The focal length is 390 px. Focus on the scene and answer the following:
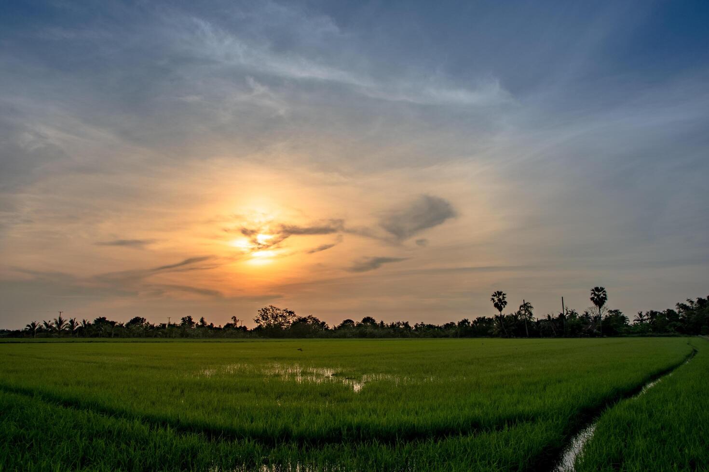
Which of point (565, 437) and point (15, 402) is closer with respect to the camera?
point (565, 437)

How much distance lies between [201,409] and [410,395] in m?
4.04

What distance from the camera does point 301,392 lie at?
873 cm

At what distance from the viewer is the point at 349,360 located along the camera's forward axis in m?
18.9

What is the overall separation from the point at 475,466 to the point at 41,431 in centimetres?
558

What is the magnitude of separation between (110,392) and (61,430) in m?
3.27

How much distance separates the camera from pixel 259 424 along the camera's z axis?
18.0ft

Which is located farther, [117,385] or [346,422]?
[117,385]

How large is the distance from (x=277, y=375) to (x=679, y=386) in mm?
10655

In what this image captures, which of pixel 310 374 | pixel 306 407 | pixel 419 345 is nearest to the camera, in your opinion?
pixel 306 407

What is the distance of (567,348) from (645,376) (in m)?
20.9

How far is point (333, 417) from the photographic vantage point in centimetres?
594

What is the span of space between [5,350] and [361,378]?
29.7m

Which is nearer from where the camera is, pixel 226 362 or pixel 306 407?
pixel 306 407

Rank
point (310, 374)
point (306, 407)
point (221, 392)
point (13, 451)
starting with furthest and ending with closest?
point (310, 374) → point (221, 392) → point (306, 407) → point (13, 451)

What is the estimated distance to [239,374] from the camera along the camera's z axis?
12445mm

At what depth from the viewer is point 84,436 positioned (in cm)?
511

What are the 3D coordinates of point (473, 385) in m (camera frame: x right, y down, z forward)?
(2.92, 3.67, 9.65)

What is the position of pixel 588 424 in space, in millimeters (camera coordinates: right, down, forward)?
(3867, 3111, 6480)

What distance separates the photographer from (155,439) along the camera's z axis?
4.86 m

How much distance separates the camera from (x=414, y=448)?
4.83m

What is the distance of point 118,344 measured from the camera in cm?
4162

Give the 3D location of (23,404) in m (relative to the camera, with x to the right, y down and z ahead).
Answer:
(-5.86, 2.98, 6.94)
